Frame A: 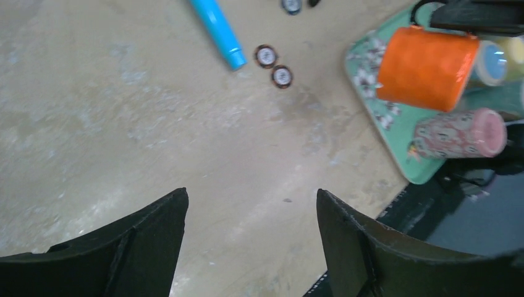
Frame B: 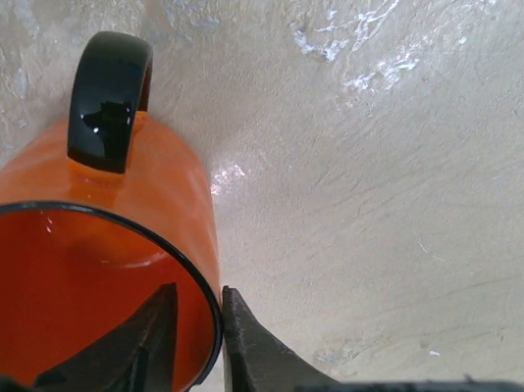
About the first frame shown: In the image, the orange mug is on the right.
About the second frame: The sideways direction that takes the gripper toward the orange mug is left.
